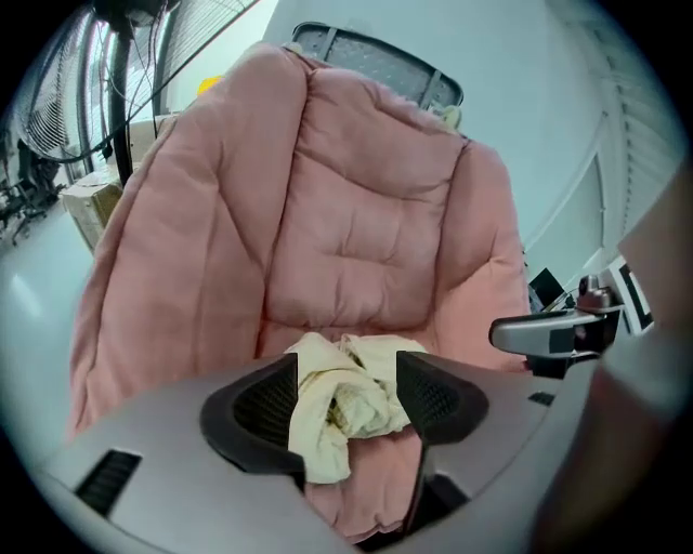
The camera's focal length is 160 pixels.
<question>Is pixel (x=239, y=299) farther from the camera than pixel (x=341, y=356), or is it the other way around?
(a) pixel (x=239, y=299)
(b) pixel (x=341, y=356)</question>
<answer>b</answer>
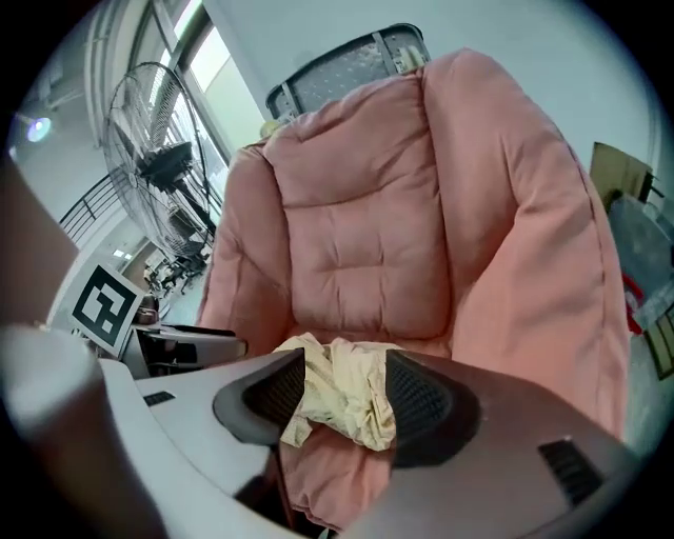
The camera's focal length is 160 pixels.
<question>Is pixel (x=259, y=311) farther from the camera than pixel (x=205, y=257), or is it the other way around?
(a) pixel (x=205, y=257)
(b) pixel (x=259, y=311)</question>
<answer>a</answer>
